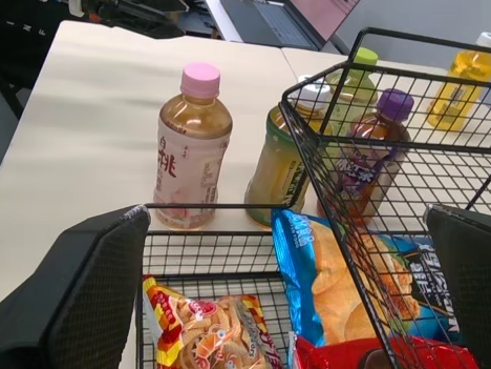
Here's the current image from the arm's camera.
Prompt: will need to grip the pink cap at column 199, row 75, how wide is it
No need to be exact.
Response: The width of the pink cap at column 199, row 75 is 28 millimetres.

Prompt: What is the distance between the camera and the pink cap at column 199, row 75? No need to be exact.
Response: The distance between the lens and the pink cap at column 199, row 75 is 309 millimetres.

